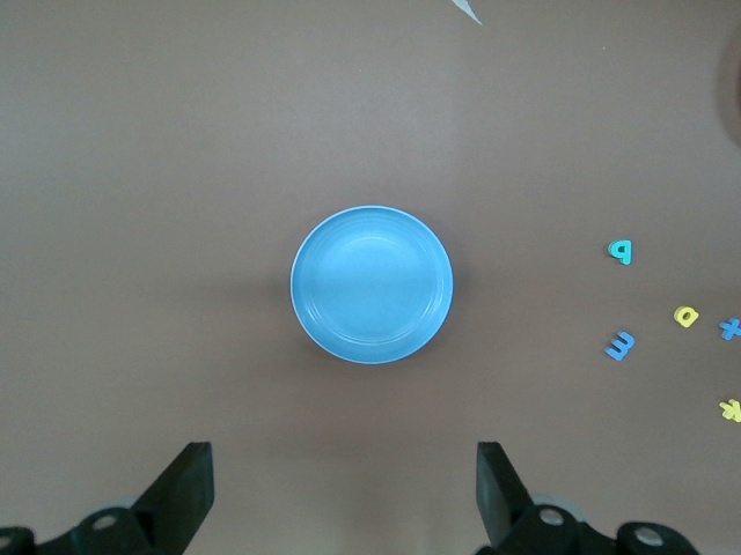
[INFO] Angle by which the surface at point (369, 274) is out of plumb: 88°
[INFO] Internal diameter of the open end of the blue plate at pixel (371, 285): 18 cm
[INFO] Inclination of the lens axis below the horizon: 79°
